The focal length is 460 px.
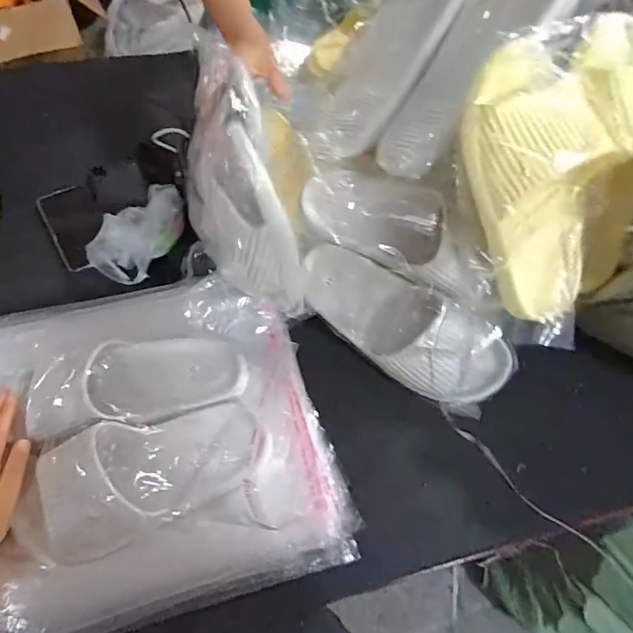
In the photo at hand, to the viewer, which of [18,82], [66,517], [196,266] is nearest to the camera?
[66,517]

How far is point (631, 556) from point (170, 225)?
0.99 metres

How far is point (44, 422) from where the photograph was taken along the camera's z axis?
16.77 inches

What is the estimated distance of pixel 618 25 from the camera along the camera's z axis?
1.425ft

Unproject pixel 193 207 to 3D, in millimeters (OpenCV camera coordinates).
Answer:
(-156, -134, 559)

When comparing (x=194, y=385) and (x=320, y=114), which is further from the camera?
(x=320, y=114)

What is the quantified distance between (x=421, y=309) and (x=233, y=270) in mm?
227

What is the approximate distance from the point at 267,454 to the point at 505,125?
37.4 cm

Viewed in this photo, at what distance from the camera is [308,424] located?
0.50 metres

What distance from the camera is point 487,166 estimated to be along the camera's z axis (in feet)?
1.39

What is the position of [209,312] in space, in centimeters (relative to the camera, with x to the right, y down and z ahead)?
(-13.2, -0.4, 54.4)

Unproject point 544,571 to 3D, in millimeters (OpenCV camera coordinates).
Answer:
(488, 558, 1060)

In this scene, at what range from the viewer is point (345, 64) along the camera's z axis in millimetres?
567

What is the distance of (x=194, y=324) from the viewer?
0.54 metres

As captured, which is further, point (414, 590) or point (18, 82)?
point (414, 590)

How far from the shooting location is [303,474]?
1.532 ft

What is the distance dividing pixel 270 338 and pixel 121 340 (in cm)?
17.4

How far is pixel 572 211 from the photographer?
0.47m

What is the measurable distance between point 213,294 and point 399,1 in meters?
0.41

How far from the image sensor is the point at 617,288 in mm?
492

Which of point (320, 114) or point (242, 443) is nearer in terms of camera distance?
point (242, 443)

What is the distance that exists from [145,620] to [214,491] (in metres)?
0.13

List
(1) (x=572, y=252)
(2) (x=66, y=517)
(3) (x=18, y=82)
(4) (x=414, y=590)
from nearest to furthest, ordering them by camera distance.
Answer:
1. (2) (x=66, y=517)
2. (1) (x=572, y=252)
3. (3) (x=18, y=82)
4. (4) (x=414, y=590)
